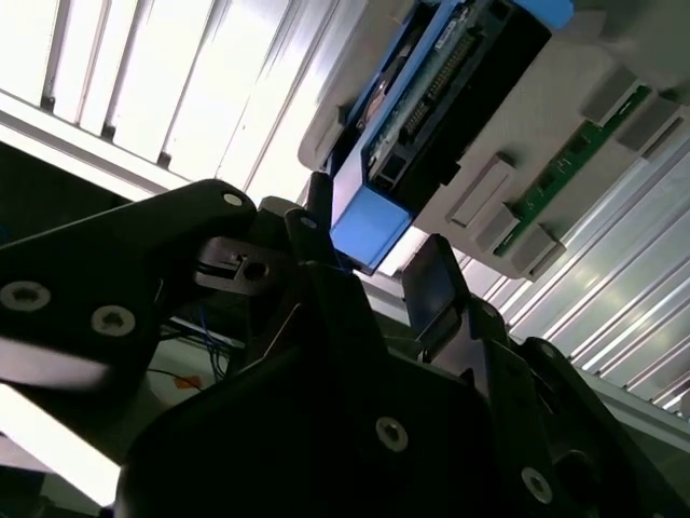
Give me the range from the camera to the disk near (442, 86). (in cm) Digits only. 13.2
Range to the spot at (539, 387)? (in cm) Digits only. 10.7
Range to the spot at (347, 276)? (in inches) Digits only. 3.7
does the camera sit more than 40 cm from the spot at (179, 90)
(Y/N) N.
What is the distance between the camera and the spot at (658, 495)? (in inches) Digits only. 3.3
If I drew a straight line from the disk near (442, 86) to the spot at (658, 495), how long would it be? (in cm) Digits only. 11.5
